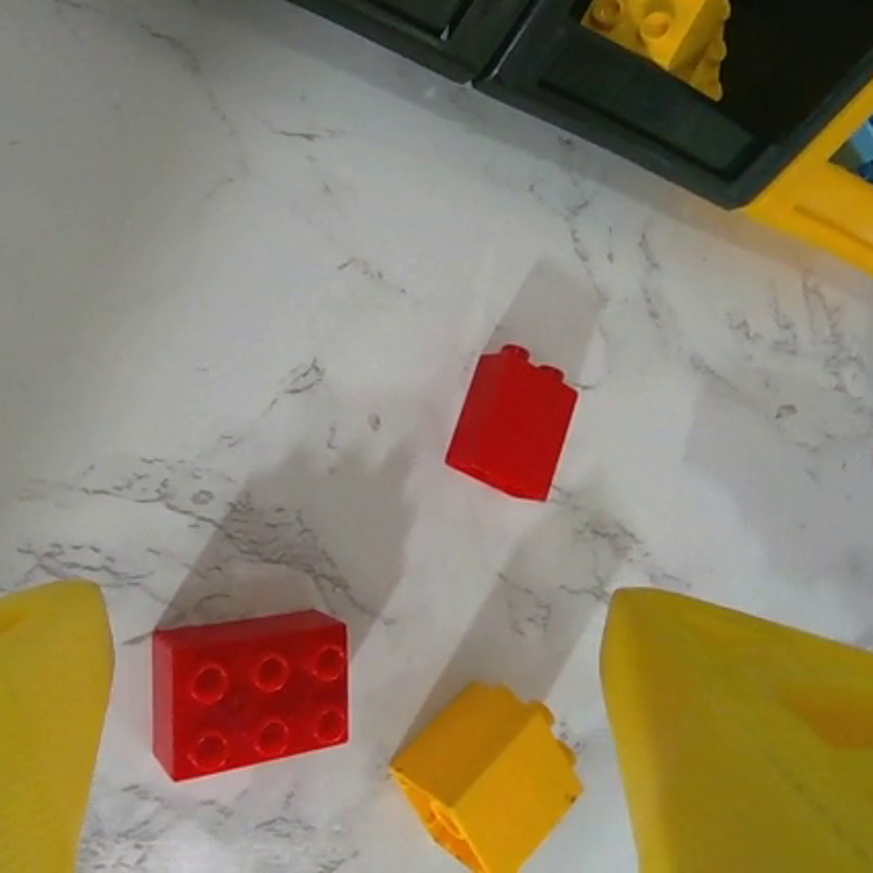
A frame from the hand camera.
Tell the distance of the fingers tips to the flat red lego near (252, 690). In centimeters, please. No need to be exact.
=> 12 centimeters away.
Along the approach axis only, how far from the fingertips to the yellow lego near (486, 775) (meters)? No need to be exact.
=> 0.07 meters along the approach axis.
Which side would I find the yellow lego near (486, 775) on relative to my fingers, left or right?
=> My answer: right.
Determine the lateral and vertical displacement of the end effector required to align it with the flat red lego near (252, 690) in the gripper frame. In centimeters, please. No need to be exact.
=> It's 3 centimeters to the left and 9 centimeters down.
